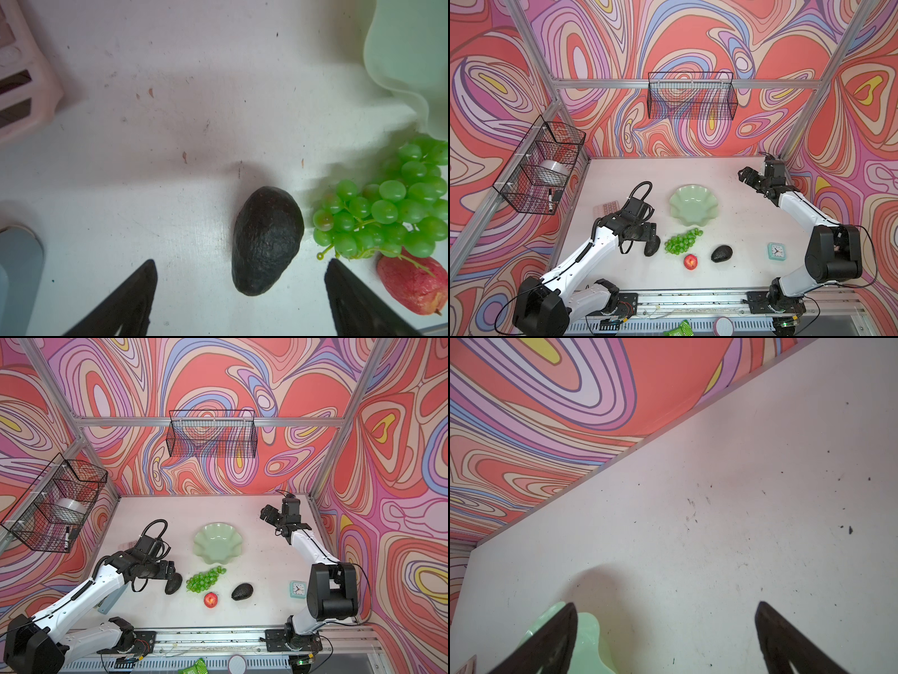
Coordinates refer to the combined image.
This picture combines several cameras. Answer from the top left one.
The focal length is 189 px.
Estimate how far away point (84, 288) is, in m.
0.185
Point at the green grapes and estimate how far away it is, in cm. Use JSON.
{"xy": [391, 209], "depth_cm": 15.5}
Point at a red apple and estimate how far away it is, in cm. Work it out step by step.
Position in the image: (414, 288)
Edge pixels: (398, 301), (431, 257)
Span in pixels = √((431 - 398)² + (301 - 257)²) = 55 px
Actual span ≈ 5.2 cm
Depth = focal length × actual span / span in pixels = 189 × 5.2 / 55 = 17.9 cm
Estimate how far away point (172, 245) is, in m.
0.191
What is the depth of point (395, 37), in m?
0.191
